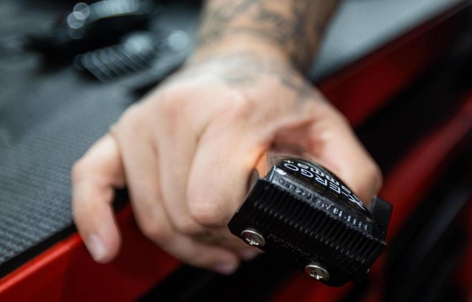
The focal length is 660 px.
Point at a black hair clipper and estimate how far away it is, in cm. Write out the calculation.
Pixel: (312, 220)
Edges: (250, 190), (380, 252)
Apparent size = sqrt((380 - 250)**2 + (252 - 190)**2) = 144 px
Real size ~ 4.3 cm
Depth = focal length * real size / apparent size = 660 * 4.3 / 144 = 19.7 cm
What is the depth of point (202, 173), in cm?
22.8
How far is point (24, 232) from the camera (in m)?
0.232
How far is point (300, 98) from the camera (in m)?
0.259
